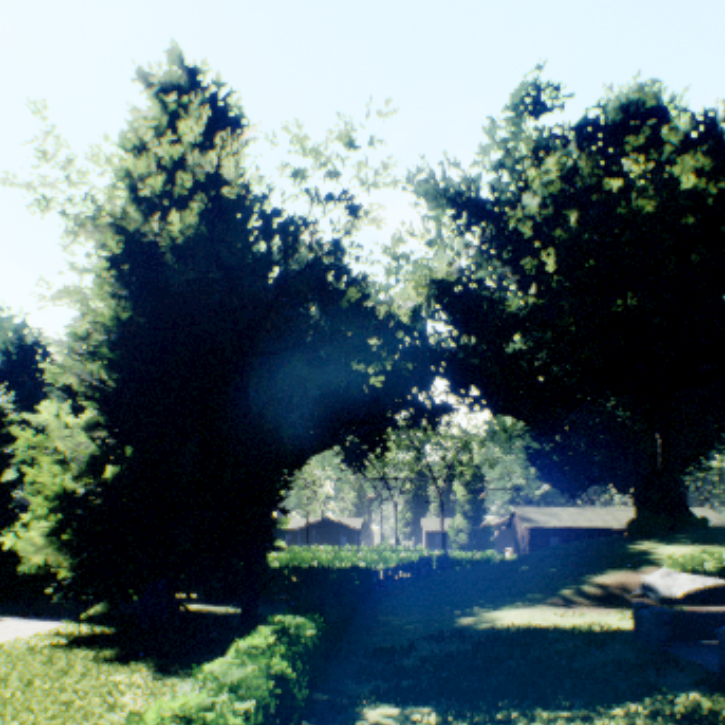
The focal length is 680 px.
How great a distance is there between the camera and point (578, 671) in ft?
49.6

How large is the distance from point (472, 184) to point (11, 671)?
140 feet

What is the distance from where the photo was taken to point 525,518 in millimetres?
67762

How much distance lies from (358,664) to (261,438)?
12.1 meters

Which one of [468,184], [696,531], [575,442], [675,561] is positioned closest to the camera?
[675,561]

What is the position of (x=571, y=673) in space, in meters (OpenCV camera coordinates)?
(5.02, 7.47, 15.13)

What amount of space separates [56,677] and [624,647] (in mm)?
14857

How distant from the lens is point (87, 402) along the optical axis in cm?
2899

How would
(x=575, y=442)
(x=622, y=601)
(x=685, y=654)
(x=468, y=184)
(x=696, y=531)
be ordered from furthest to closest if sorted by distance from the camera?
1. (x=575, y=442)
2. (x=468, y=184)
3. (x=696, y=531)
4. (x=622, y=601)
5. (x=685, y=654)

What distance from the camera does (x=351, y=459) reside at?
60528mm

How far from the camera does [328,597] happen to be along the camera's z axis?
20.8 meters

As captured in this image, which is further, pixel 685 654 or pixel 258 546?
pixel 258 546

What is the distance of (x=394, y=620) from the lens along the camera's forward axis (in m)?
28.5

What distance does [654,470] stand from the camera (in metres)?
44.9

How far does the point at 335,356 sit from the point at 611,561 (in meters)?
17.7

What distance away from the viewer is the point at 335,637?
1985 centimetres

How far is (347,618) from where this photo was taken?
25497mm

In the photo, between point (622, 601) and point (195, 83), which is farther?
point (195, 83)

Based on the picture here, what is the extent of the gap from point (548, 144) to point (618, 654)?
3842cm

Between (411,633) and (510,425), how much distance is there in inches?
1640

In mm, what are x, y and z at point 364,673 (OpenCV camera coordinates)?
(73, 8497, 17490)

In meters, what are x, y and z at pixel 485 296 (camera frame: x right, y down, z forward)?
(8.72, -4.29, 47.89)

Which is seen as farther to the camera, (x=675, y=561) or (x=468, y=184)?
(x=468, y=184)
